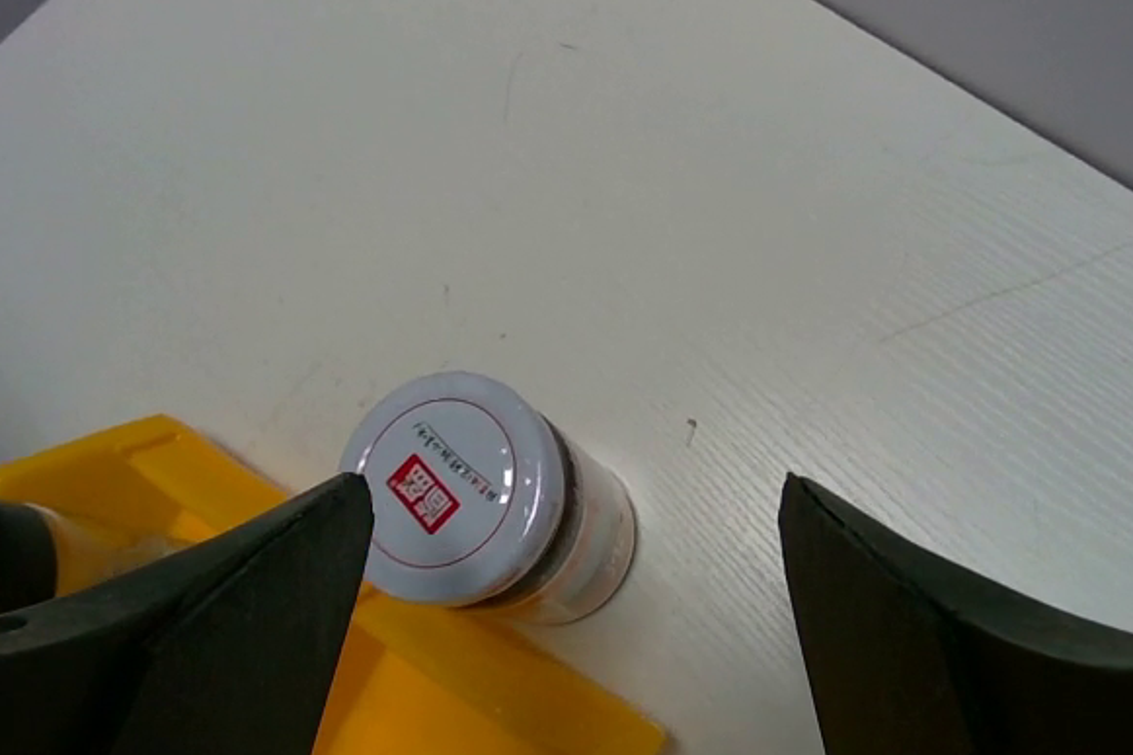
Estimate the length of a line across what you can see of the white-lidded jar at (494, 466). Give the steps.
Real size: about 5.5 cm
Edges: (471, 605), (508, 387)
Size in the image = sqrt((508 - 471)^2 + (605 - 387)^2) = 221 px
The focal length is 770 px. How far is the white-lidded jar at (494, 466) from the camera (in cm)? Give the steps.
Depth = focal length * real size / size in the image = 770 * 5.5 / 221 = 19.2 cm
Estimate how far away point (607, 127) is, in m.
0.335
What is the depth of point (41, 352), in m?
0.387
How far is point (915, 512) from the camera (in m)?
0.253
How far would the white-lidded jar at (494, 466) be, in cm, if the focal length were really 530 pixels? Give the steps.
Depth = focal length * real size / size in the image = 530 * 5.5 / 221 = 13.2 cm
